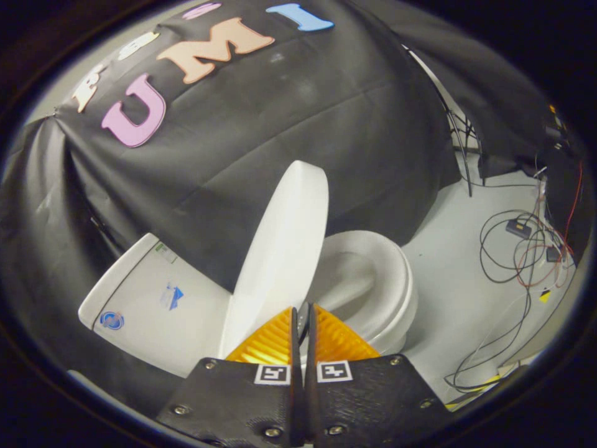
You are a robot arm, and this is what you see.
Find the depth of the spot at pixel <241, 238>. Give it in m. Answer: 0.647 metres
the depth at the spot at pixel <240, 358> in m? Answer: 0.071 metres
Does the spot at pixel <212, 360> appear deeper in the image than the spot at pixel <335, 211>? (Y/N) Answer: N
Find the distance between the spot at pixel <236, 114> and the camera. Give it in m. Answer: 0.500 metres
